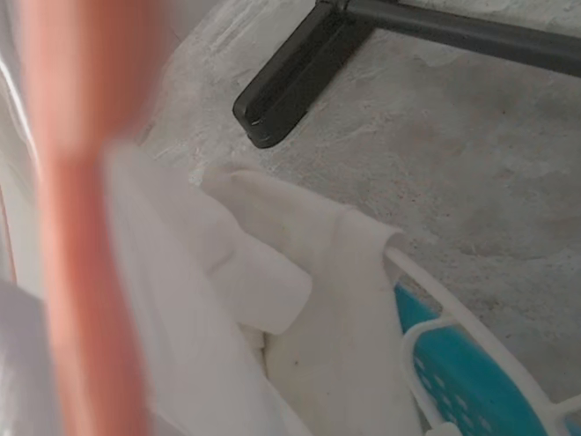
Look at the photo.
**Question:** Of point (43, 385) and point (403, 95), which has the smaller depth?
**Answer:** point (43, 385)

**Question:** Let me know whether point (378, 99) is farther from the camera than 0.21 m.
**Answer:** yes

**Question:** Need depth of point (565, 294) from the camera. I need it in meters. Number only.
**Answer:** 0.353

